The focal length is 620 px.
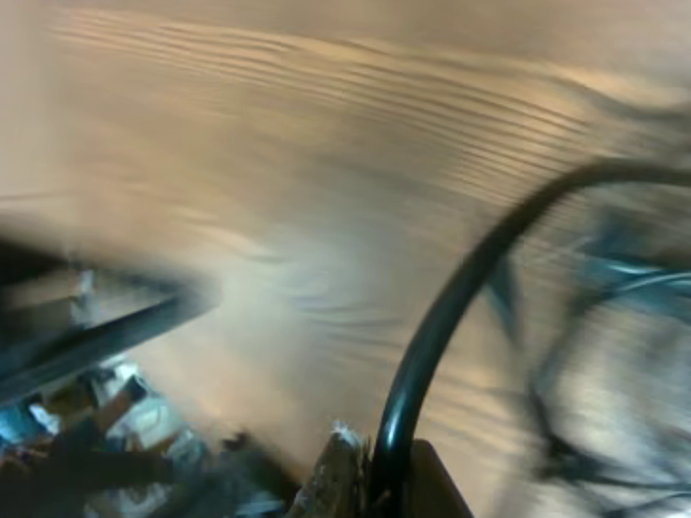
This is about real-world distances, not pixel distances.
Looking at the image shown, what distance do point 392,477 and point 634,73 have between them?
224 millimetres

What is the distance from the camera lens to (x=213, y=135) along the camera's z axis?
1.705 ft

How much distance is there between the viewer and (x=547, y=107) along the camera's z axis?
27.8 centimetres

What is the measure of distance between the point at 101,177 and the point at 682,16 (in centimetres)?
65.9

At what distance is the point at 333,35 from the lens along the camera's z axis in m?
0.380

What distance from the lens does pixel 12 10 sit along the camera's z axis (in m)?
0.730

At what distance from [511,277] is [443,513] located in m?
0.259

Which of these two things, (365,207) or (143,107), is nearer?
(365,207)

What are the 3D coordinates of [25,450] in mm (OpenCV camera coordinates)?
(-66, 40, 134)

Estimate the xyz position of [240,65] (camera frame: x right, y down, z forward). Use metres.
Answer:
(-0.078, -0.145, 0.466)

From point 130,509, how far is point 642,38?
0.794 ft

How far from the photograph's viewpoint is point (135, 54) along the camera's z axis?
0.600 metres

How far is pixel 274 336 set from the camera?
1.693 ft

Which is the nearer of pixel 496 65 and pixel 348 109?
pixel 496 65

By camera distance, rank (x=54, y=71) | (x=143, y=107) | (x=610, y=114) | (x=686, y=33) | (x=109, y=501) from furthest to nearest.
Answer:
1. (x=54, y=71)
2. (x=143, y=107)
3. (x=610, y=114)
4. (x=686, y=33)
5. (x=109, y=501)

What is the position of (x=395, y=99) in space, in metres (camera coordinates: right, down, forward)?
(0.030, -0.092, 0.351)

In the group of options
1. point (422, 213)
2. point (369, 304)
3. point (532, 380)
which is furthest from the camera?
point (369, 304)

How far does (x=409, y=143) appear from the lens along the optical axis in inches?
13.80

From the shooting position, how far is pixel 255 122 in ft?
1.534

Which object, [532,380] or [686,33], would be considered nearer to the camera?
[686,33]

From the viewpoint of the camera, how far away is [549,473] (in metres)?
0.326

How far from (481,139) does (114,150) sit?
1.640ft

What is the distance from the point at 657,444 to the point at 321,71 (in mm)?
288
